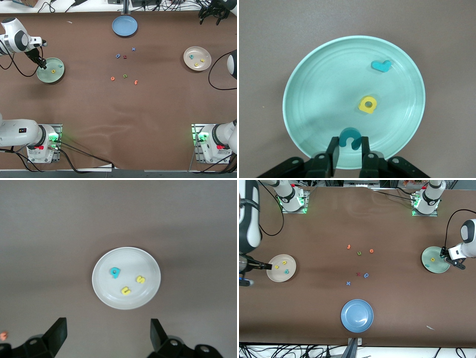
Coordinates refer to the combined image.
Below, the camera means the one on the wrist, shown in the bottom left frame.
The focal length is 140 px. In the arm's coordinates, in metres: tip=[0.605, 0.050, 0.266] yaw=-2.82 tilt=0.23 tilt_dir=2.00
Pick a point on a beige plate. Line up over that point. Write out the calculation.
Beige plate: at (148, 263)
Going straight down, the gripper lands at: (112, 259)
Error right in the image ~ 0.103 m
Error up in the image ~ -0.009 m
Image right, in the arm's axes = (cos(yaw), sin(yaw)) = (cos(-2.82), sin(-2.82)) = (-0.949, -0.316)
Image up, in the arm's axes = (-sin(yaw), cos(yaw)) = (0.316, -0.949)
Move = error right * image right + error up * image up = 0.103 * (-0.949, -0.316) + (-0.009) * (0.316, -0.949) = (-0.101, -0.024) m
New position = tip + move = (0.605, 0.050) + (-0.101, -0.024) = (0.504, 0.026) m
Distance to move = sqrt((-0.101)**2 + (-0.024)**2) = 0.104 m
Lined up before the move (within 0.02 m)? 0.104 >= 0.02, so no
